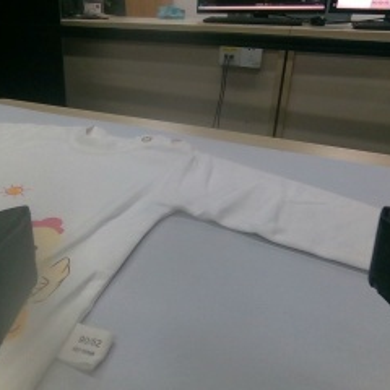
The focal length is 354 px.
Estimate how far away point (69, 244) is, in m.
0.260
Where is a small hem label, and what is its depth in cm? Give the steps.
Pixel: (88, 345)
Endpoints: (76, 368), (95, 328)
Size in the image = √((95 - 76)² + (368 - 328)²) = 44 px
True size ≈ 2.2 cm
Distance from the camera = focal length × true size / size in the image = 354 × 2.2 / 44 = 17.7 cm
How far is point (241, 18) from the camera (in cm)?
151.0
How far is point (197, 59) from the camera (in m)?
1.490
